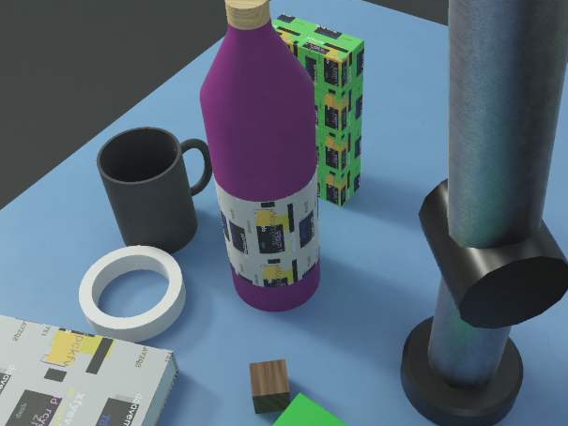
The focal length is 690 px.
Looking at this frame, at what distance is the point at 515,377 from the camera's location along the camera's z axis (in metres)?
0.57

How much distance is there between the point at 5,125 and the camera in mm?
2136

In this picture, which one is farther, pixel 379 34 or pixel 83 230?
pixel 379 34

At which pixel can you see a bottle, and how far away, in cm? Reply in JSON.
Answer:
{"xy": [264, 157], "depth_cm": 51.7}

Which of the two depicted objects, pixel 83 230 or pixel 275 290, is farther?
pixel 83 230

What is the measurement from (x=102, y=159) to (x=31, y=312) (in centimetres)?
16.9

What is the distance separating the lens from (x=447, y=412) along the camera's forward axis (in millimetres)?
554

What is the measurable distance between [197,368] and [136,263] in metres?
0.14

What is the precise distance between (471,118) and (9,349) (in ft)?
1.51

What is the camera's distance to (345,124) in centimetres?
67.6

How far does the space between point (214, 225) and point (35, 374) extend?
9.53 inches

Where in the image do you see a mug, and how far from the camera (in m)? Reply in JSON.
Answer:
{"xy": [158, 198], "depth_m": 0.663}

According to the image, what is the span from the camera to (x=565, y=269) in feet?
1.43

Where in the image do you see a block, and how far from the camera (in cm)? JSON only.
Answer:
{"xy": [269, 386], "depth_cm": 57.8}

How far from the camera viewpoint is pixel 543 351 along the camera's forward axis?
621 millimetres

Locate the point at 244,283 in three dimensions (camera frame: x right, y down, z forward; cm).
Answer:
(-3.7, 6.7, 64.9)

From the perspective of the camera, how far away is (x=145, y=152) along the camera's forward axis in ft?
2.36

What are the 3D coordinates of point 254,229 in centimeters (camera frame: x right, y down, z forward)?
(-2.5, 1.4, 57.9)

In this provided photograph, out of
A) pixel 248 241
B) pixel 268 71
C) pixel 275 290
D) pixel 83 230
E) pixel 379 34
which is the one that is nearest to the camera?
pixel 268 71

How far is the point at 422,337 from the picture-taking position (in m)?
0.60
